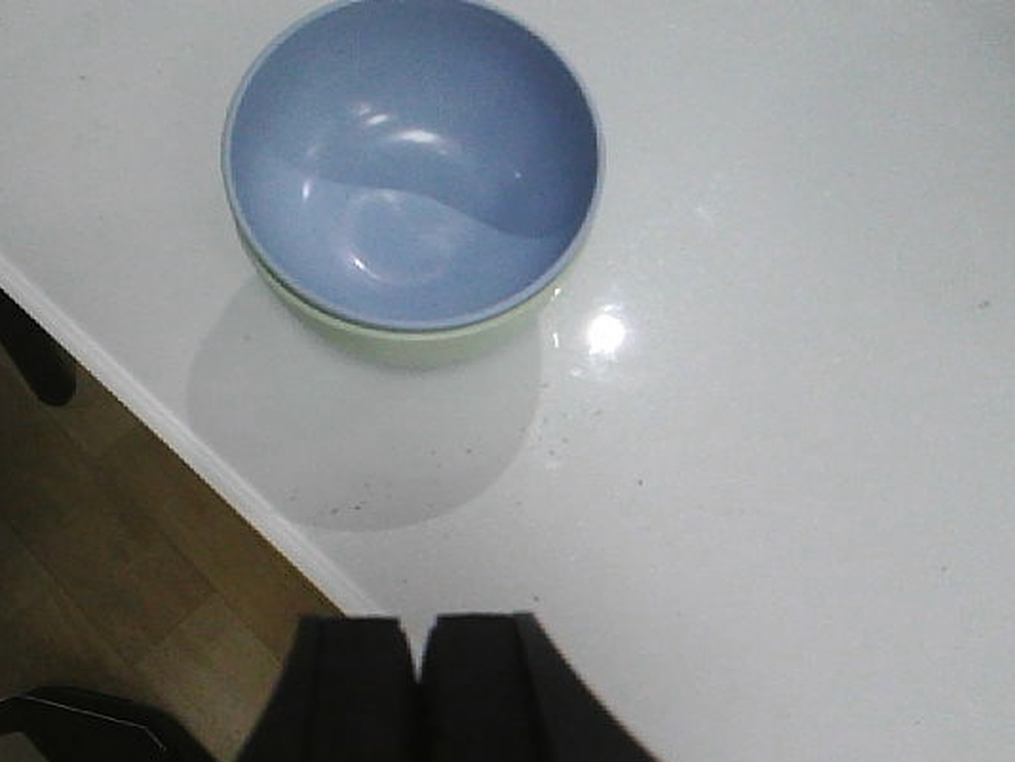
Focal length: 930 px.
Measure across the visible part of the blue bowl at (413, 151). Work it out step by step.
Real size ~ 13.3 cm
Edges: (223, 166), (599, 166)
Apparent size = 599 - 223 = 376 px
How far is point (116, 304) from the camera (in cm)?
39.1
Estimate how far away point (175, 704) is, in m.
1.10
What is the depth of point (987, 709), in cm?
31.7
